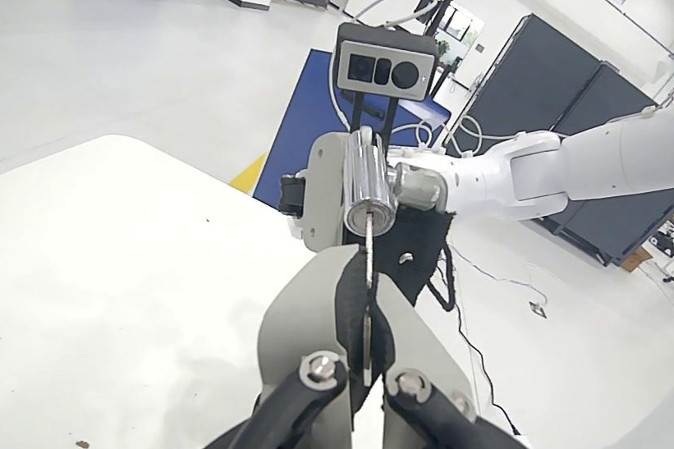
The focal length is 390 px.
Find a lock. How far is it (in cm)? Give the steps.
Pixel: (367, 185)
Edges: (342, 186), (390, 186)
Apparent size = 390 − 342 = 48 px
True size ≈ 1.8 cm
Distance = focal length × true size / apparent size = 390 × 1.8 / 48 = 14.6 cm
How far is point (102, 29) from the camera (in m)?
2.615
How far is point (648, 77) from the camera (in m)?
5.516
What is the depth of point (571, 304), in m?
3.045
